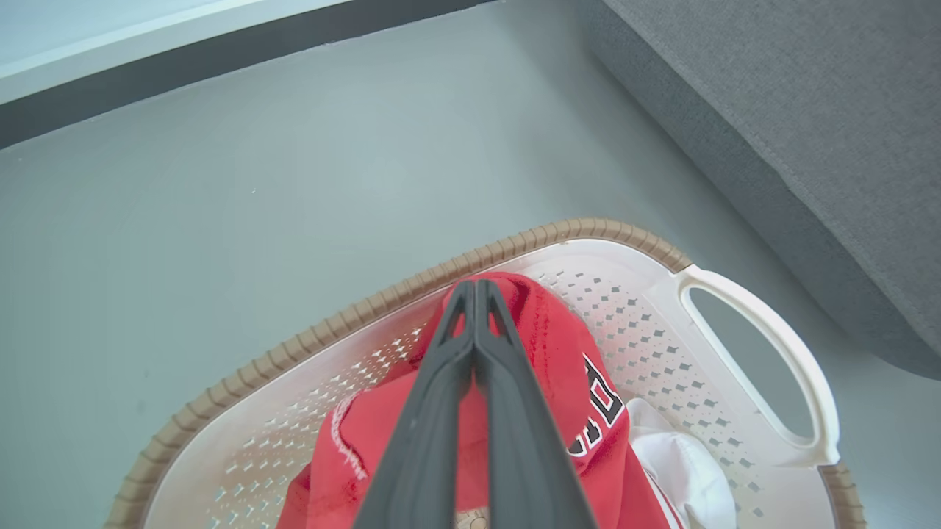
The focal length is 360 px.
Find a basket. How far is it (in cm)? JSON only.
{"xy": [217, 467], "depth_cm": 17.3}
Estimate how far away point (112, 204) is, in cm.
31.1
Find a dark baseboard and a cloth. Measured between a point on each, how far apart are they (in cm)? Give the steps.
Dark baseboard: pixel (373, 17), depth ≈ 41.7 cm
Cloth: pixel (674, 458), depth ≈ 22.1 cm
Difference across the image ≈ 49.8 cm
Depth difference = 41.7 - 22.1 = 19.6 cm
Total distance = √(difference across the image² + depth difference²) = √(49.8² + 19.6²) = 53.5 cm
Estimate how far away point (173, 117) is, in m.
0.35
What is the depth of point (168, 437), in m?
0.14
